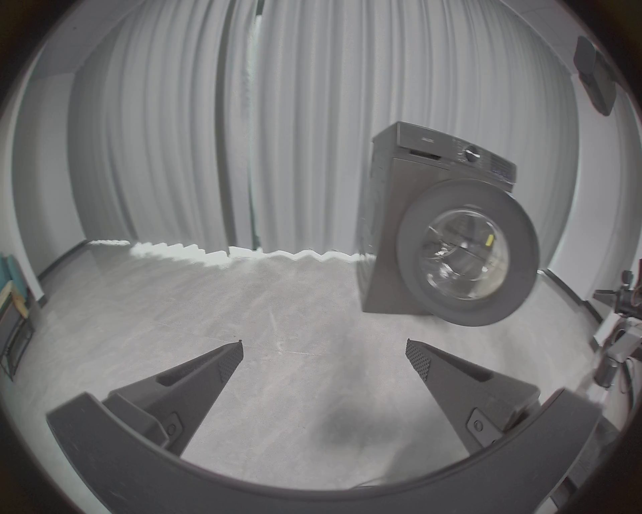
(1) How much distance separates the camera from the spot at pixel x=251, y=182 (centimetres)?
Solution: 104.9
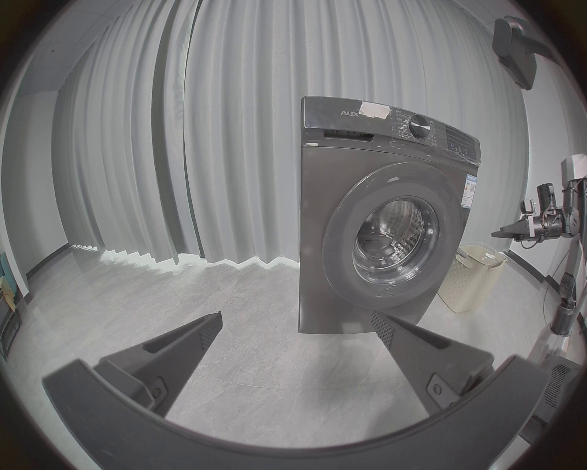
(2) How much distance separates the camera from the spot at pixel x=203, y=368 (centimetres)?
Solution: 45.5
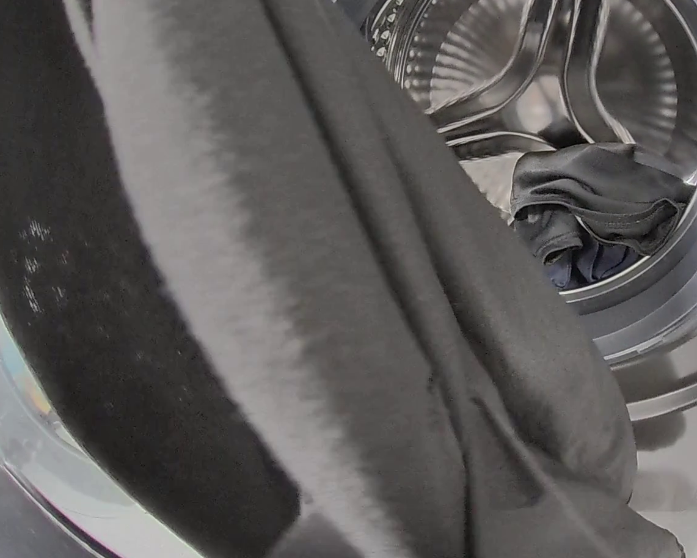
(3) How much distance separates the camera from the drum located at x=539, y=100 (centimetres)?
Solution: 30.7
